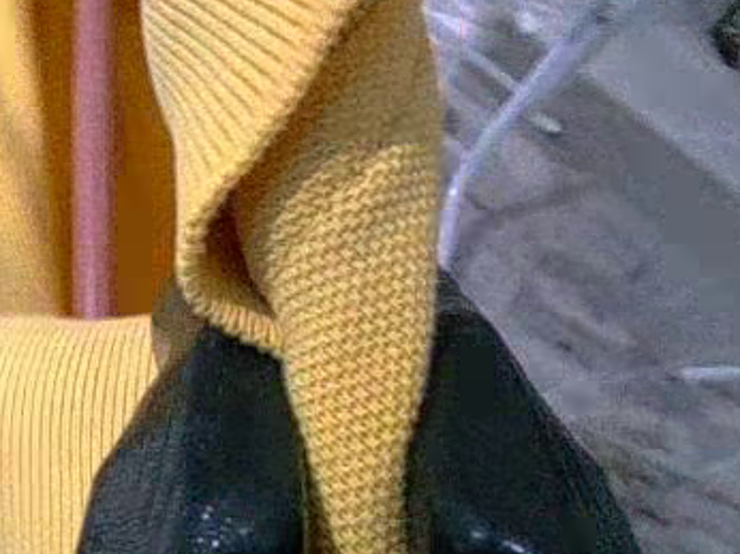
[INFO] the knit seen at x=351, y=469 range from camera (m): 0.063
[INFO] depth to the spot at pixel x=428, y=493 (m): 0.060
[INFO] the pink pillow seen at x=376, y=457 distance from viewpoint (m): No pink pillow in view
